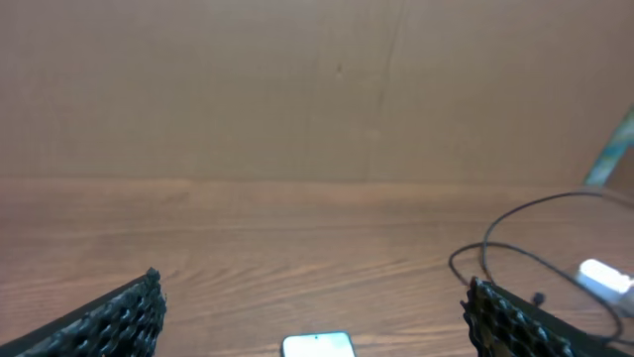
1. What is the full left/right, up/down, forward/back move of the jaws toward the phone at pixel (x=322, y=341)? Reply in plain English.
For the jaws to reach the phone at pixel (x=322, y=341), they need to travel 0.5 cm to the right, 24.2 cm down and 16.6 cm forward.
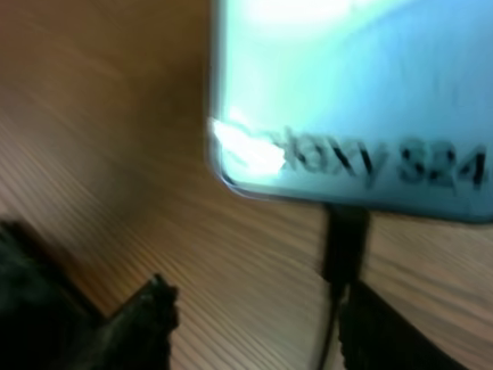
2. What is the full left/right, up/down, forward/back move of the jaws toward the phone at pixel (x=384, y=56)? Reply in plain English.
For the jaws to reach the phone at pixel (x=384, y=56), they need to travel 2.7 cm to the right, 5.9 cm up and 1.4 cm forward.
